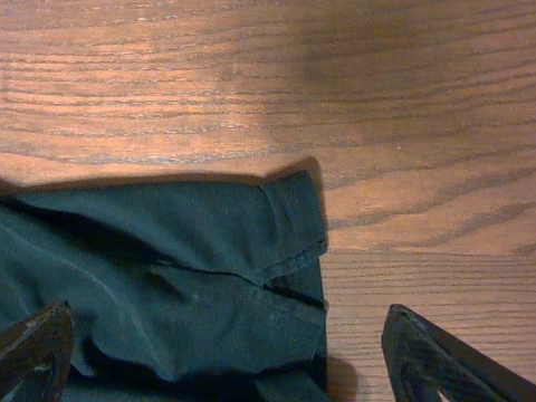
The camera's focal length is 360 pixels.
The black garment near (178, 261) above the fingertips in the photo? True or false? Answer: True
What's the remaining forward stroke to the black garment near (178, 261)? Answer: Approximately 11.7 cm
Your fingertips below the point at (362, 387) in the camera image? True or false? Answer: False
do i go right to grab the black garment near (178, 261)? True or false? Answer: False
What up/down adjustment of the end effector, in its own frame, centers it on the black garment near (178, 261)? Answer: Down by 5.8 cm
